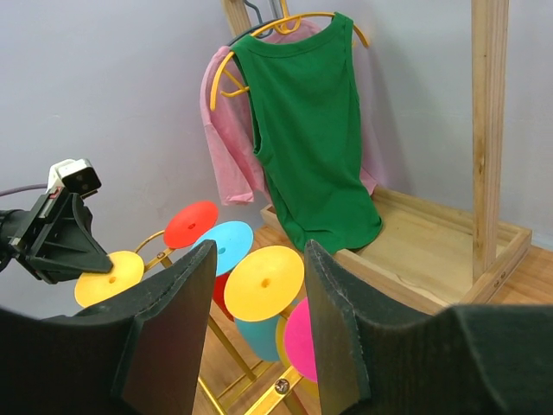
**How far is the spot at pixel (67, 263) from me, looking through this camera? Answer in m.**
Around 0.363 metres.

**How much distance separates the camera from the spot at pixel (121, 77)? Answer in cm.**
About 71.8 centimetres.

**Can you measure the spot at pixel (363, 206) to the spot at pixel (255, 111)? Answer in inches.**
Roughly 14.5 inches.

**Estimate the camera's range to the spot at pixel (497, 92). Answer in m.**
I'd estimate 0.404 metres.

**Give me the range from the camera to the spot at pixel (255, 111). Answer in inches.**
I'd say 23.7 inches.

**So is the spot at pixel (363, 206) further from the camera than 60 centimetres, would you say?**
yes

